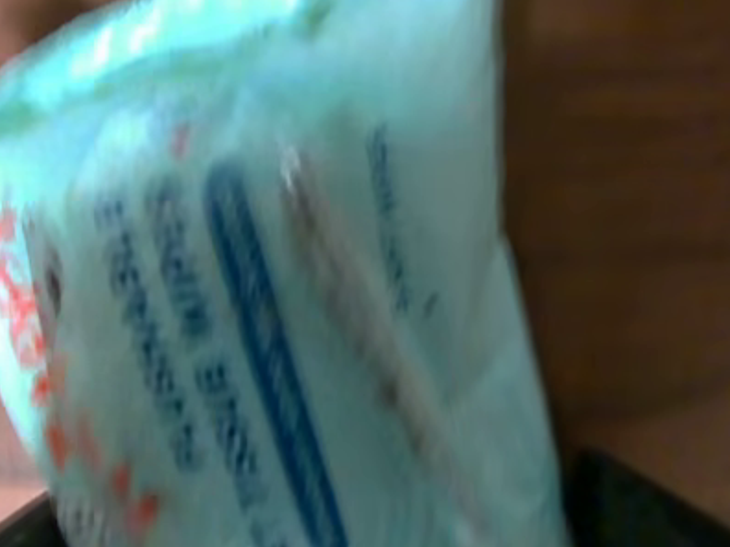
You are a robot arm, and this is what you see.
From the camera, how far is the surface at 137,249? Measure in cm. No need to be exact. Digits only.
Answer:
7
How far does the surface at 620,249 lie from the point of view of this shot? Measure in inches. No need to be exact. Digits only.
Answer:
4
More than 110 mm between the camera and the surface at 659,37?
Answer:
no
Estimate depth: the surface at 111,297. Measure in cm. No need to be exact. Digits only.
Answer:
7
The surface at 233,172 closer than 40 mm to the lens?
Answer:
no
